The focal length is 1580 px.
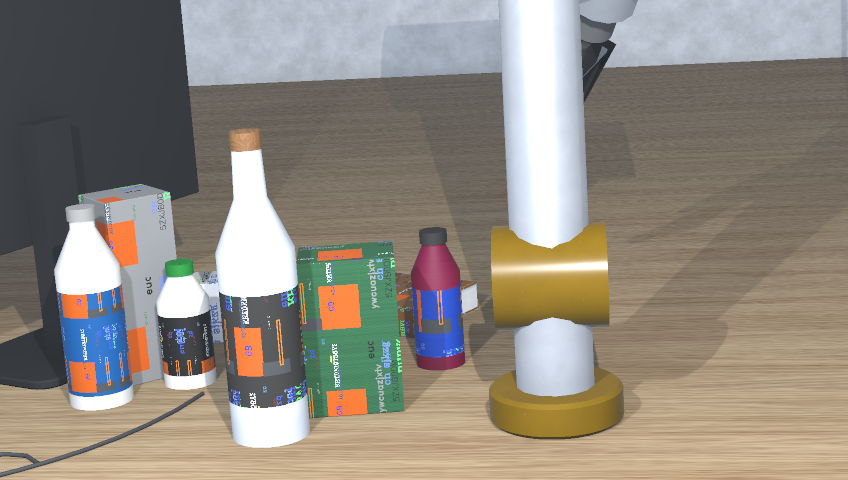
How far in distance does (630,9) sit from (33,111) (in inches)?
26.76

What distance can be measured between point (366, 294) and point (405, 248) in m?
0.71

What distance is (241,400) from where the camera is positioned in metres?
1.51

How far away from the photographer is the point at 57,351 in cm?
182.1

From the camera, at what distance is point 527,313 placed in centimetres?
147.9

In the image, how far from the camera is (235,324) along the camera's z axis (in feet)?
4.90

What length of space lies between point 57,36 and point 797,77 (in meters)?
2.29

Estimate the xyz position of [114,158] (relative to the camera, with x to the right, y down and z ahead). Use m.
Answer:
(-0.374, -0.098, 1.910)

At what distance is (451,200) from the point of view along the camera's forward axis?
2.58 metres

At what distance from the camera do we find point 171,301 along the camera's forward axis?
1685 millimetres

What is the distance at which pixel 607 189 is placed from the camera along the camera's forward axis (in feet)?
8.49

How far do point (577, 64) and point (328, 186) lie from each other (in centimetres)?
132.7

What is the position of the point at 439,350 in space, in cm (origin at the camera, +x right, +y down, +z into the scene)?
(1.7, 11.9, 170.8)

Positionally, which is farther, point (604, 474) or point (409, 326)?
point (409, 326)

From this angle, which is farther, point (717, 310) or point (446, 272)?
point (717, 310)

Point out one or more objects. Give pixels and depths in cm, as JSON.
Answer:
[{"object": "box", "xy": [350, 329], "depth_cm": 156.9}]

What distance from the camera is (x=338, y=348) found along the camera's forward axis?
1573 mm

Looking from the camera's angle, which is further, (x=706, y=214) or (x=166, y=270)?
(x=706, y=214)
